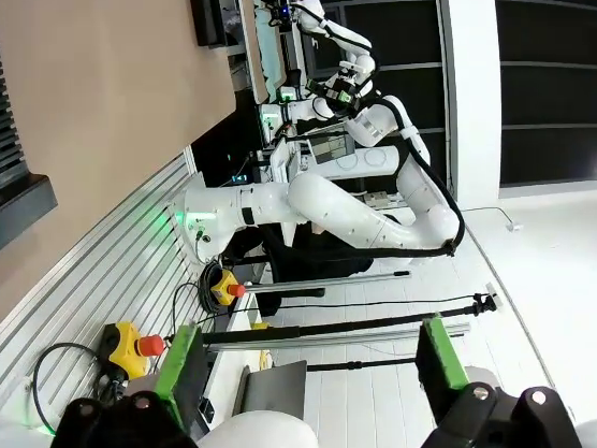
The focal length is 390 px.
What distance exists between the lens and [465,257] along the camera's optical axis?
4099 millimetres

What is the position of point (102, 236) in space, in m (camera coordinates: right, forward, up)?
(-0.360, 0.653, -0.024)

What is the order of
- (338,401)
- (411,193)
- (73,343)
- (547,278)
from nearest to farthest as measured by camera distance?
(73,343), (411,193), (338,401), (547,278)

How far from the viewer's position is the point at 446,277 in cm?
384.9

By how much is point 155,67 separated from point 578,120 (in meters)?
6.032

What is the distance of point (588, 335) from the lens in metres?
2.652

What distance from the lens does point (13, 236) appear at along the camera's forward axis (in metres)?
0.245

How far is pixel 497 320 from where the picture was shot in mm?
3128

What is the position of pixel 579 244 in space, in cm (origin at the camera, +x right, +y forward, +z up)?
(335.1, 380.0, -25.1)

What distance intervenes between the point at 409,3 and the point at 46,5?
15.877ft

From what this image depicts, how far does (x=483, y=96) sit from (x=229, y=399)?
4721 millimetres

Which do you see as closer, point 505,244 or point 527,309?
point 527,309

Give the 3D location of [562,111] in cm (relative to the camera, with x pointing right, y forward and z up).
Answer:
(378.1, 453.1, 162.9)

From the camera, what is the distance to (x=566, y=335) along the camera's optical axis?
2.740 metres

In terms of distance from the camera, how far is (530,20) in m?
4.025

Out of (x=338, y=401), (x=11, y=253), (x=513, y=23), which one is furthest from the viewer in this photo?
(x=513, y=23)

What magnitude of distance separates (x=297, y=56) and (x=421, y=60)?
167.0cm

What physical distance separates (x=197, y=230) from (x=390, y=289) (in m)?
3.202

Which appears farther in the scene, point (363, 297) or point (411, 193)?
point (363, 297)

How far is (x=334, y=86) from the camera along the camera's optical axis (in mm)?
1025

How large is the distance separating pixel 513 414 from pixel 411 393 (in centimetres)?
294.0

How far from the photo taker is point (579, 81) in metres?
4.288

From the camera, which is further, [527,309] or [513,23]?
[513,23]
